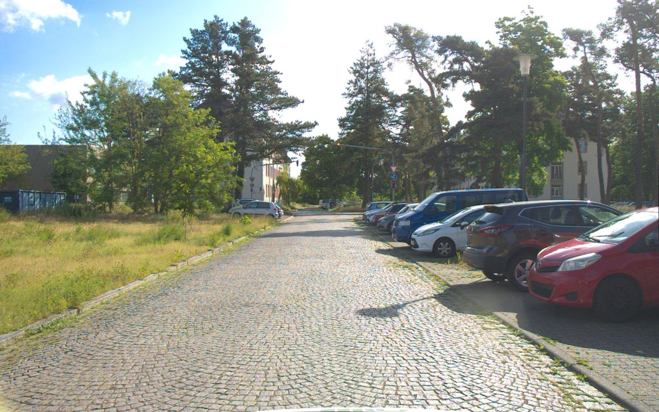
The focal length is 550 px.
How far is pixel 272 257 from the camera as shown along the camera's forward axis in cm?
1533

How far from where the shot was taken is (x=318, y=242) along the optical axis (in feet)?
66.0

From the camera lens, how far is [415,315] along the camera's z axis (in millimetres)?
7537

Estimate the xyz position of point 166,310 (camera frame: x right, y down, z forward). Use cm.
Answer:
(-247, 150, 812)

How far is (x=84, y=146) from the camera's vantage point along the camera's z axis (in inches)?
1496

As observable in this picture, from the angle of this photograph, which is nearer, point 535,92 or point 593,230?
point 593,230

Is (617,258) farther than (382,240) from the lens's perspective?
No

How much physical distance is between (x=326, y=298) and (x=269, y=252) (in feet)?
27.2

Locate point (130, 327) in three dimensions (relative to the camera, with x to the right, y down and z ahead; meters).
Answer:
(-2.54, 1.48, 6.90)

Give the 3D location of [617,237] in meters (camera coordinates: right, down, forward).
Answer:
(4.02, 0.46, 7.88)

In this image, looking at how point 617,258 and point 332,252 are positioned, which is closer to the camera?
point 617,258

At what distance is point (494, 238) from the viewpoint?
1007cm

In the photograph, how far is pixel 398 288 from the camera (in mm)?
9903

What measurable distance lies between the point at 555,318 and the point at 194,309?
5041 mm

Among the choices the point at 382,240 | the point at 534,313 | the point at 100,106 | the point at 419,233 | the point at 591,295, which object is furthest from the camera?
the point at 100,106

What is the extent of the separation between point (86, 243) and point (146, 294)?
8459 mm

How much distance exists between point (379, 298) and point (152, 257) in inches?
270

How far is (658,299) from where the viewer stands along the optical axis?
7.37m

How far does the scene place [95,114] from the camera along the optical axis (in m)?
39.5

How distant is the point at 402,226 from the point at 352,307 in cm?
1120

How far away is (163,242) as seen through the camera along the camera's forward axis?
54.1 feet

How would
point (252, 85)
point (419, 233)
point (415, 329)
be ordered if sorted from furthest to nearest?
point (252, 85) > point (419, 233) > point (415, 329)

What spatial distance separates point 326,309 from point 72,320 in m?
3.50
